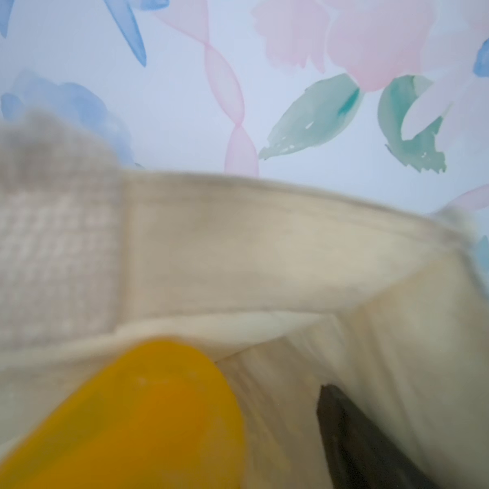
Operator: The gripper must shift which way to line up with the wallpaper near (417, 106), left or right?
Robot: Easy: right.
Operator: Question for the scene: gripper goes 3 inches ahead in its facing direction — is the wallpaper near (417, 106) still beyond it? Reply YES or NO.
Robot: YES
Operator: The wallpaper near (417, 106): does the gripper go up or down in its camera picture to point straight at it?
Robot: Nudge it up.
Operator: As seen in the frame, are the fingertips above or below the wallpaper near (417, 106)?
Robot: The fingertips appear below the wallpaper near (417, 106) in the frame.
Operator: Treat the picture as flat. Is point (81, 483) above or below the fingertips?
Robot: Point (81, 483) appears below the fingertips in the picture.
